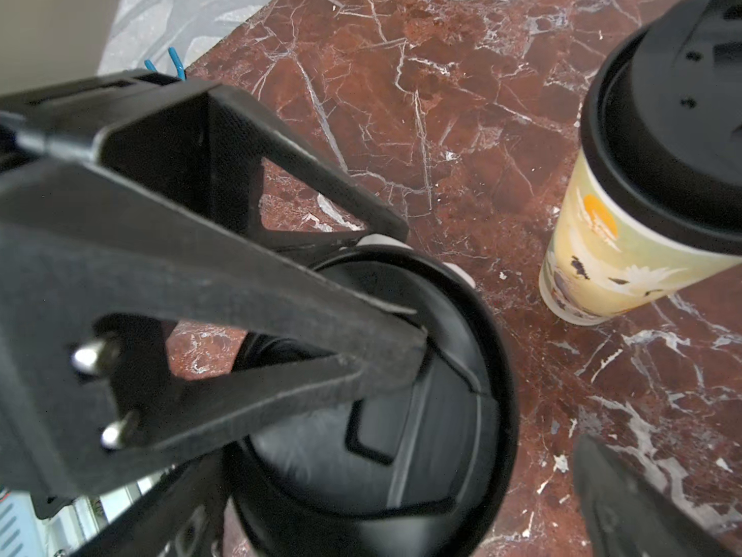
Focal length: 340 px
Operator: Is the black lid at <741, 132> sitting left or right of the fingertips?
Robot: Right, that's it.
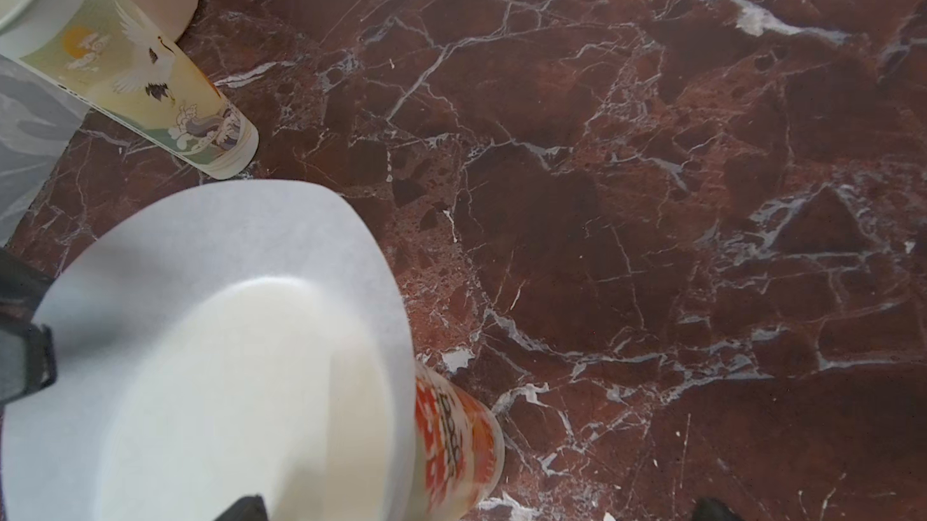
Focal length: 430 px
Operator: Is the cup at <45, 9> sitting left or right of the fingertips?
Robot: Left, that's it.
